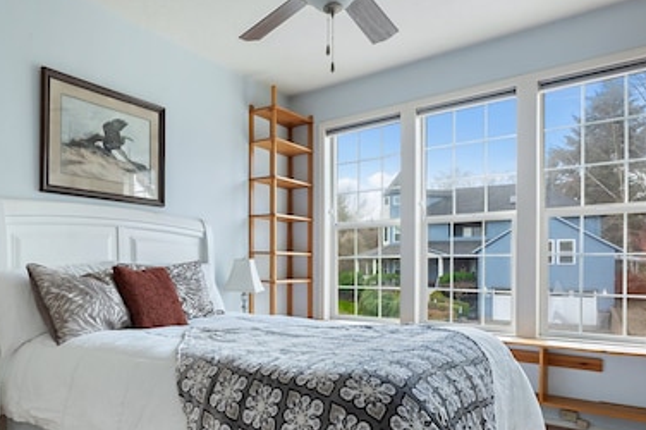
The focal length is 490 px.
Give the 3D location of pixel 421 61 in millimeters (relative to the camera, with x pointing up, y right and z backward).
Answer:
(1246, 774, -4300)

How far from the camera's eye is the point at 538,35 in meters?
3.84

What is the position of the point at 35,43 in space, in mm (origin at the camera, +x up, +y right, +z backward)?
(995, -1676, -2729)

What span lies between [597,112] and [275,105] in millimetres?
2389

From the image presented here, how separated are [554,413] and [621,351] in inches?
25.6

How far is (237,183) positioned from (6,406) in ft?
8.65

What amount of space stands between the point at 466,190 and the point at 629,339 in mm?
1466

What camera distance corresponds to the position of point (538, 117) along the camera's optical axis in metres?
3.83

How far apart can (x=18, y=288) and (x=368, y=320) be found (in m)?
2.97

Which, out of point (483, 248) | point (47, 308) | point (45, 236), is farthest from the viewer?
point (483, 248)

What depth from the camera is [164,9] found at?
10.5ft

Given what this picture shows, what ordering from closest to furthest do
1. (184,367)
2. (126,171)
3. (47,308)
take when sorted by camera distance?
(184,367) < (47,308) < (126,171)

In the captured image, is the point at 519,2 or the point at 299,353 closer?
the point at 299,353

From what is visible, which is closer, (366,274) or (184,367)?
(184,367)

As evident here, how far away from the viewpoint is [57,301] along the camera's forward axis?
7.09 feet

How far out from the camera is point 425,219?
167 inches

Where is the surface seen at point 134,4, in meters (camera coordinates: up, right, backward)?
(1.35, -1.22, -3.12)

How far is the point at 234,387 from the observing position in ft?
4.81

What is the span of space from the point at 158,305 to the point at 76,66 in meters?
1.62

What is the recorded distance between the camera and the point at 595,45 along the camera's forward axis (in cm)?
365

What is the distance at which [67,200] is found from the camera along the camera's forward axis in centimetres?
288

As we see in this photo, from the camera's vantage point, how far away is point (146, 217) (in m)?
3.29

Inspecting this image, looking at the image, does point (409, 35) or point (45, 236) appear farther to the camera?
point (409, 35)
